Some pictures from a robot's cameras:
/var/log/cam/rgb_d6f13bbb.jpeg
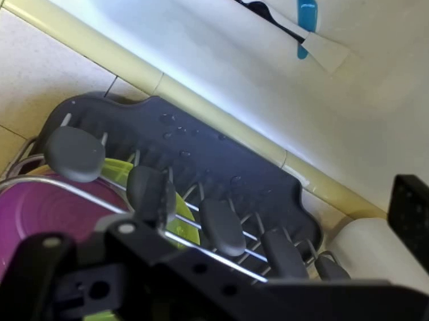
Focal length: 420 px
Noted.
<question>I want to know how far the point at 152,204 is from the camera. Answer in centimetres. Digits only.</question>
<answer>13.1</answer>
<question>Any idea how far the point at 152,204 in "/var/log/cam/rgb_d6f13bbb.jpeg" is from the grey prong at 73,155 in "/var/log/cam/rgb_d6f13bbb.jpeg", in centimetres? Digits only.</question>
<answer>15.6</answer>
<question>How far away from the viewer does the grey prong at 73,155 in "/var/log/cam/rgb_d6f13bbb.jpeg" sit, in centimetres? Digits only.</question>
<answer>26.8</answer>
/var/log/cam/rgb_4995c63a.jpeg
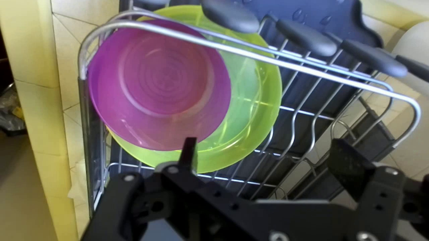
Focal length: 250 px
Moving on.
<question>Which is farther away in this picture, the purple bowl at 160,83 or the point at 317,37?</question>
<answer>purple bowl at 160,83</answer>
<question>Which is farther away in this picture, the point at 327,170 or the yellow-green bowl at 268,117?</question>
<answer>point at 327,170</answer>
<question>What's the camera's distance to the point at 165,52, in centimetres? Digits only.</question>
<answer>24.0</answer>
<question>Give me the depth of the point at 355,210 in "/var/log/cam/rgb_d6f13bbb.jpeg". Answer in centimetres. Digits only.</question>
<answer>45.8</answer>
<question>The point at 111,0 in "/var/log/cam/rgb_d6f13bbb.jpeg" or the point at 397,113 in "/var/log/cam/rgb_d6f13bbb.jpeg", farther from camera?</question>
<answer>point at 397,113 in "/var/log/cam/rgb_d6f13bbb.jpeg"</answer>
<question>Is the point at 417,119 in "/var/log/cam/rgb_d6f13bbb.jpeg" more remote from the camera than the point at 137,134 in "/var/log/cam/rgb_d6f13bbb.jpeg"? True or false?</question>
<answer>True</answer>
